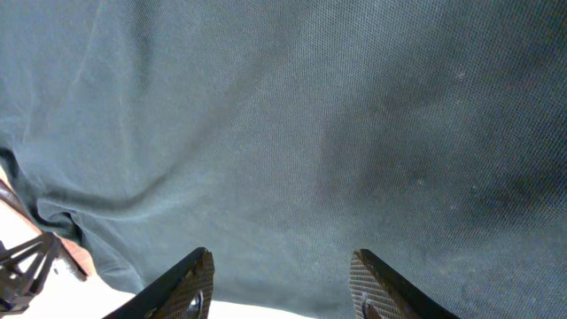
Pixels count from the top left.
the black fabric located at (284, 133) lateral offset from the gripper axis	Right by 0.002 m.
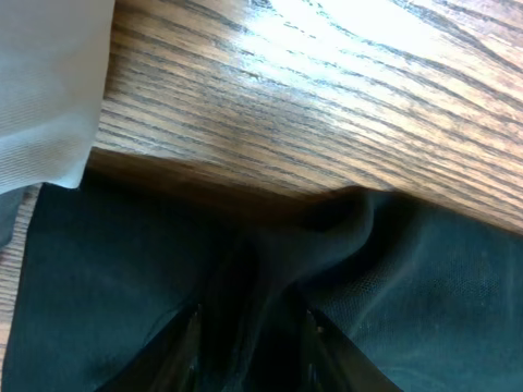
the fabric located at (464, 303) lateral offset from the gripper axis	Right by 0.090 m.
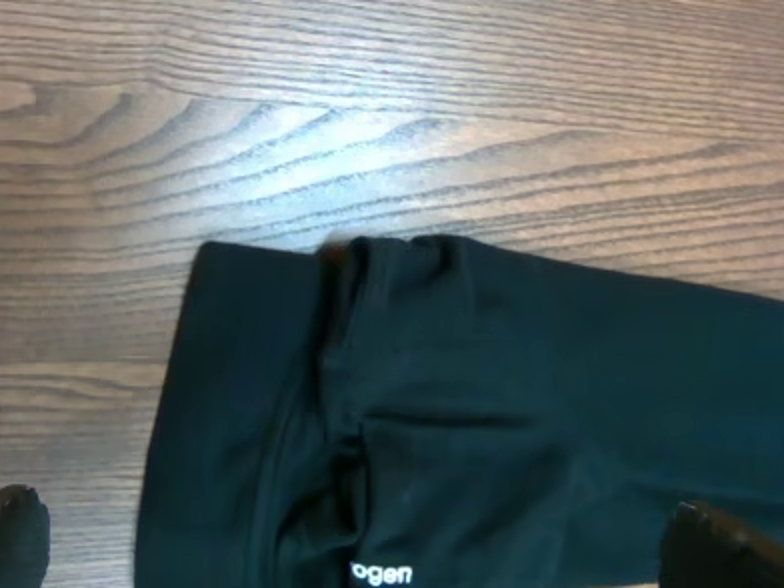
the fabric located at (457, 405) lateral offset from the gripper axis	Right by 0.051 m.
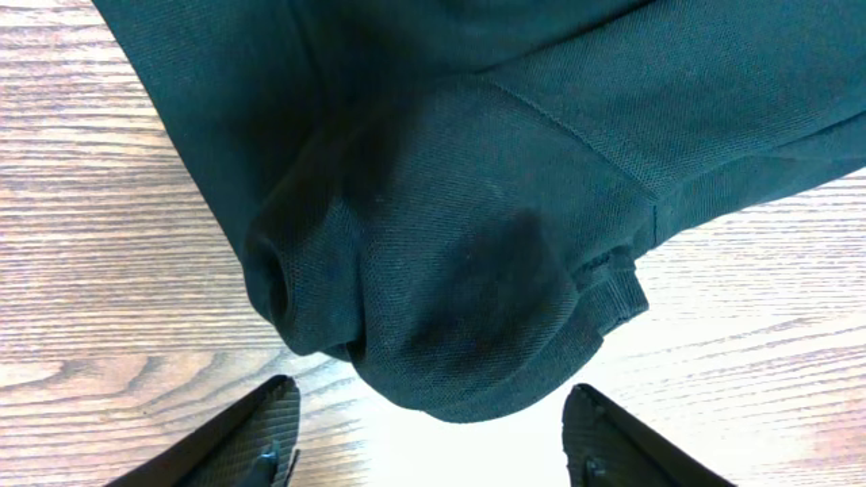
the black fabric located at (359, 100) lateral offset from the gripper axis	Left by 0.027 m.
